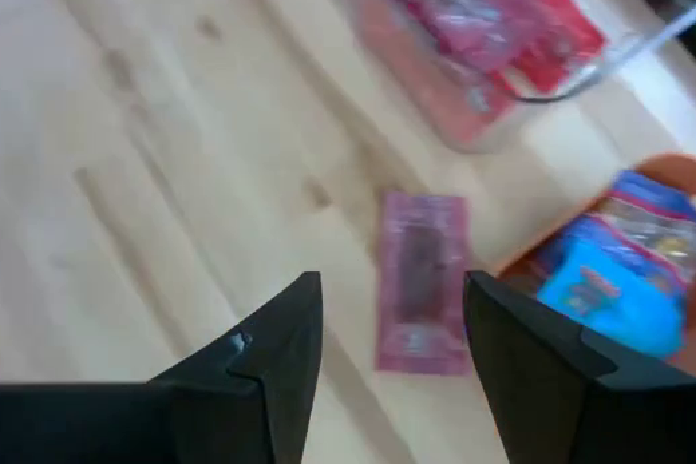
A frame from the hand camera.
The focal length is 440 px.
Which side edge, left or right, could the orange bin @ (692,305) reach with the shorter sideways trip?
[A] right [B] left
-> A
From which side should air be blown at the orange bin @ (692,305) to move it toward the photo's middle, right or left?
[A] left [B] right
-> B
